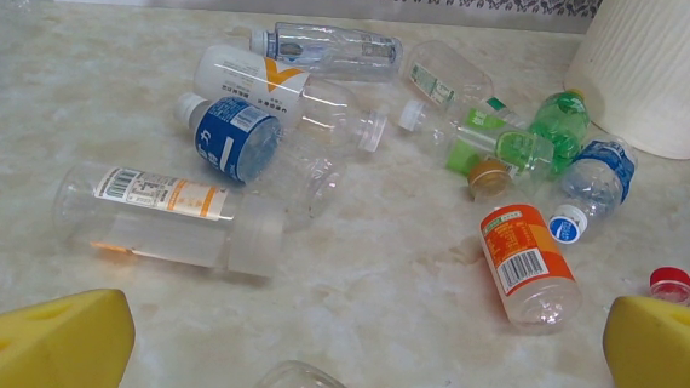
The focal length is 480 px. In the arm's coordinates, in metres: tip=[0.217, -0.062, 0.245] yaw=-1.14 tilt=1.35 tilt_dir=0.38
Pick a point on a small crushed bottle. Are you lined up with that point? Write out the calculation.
Small crushed bottle: pixel (538, 290)
Going straight down, the gripper lands: below the picture
Gap right in the picture ≈ 0.178 m
Gap up in the picture ≈ 0.157 m
Picture right, in the arm's axes = (cos(yaw), sin(yaw)) = (cos(-1.14), sin(-1.14)) = (0.418, -0.909)
Picture up, in the arm's axes = (-sin(yaw), cos(yaw)) = (0.909, 0.418)
Move = gap right × picture right + gap up × picture up = 0.178 × (0.418, -0.909) + 0.157 × (0.909, 0.418) = (0.217, -0.096) m
New position = tip + move = (0.217, -0.062) + (0.217, -0.096) = (0.434, -0.158) m
Distance to move = √(0.217² + (-0.096)²) = 0.237 m
Lined up (within 0.02 m)? 0.237 ≥ 0.02, so no
